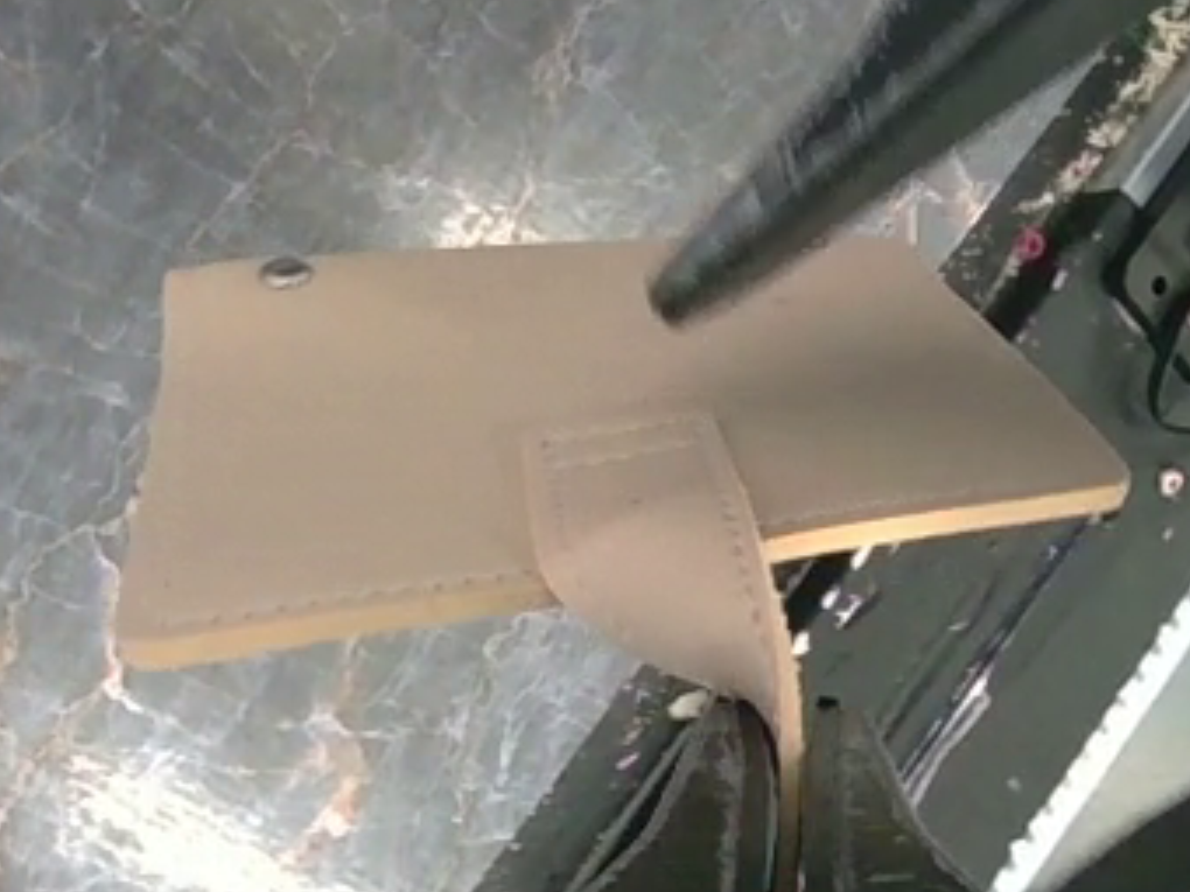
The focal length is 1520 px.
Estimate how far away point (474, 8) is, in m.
0.37
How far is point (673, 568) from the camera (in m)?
0.14
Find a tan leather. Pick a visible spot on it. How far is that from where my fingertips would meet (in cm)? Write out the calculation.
Where the fingertips would meet: at (791, 725), depth ≈ 14.9 cm
Tan leather: at (358, 390), depth ≈ 17.9 cm
Ahead = object depth − fingertip depth = 17.9 − 14.9 = 3.0 cm
Right of the fingertips ≈ -5.2 cm
Down from the fingertips ≈ -3.6 cm
Total distance = √(ahead² + right² + down²) = √(3.0² + (-5.2)² + (-3.6)²) = 7.0 cm
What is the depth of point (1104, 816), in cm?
51.5
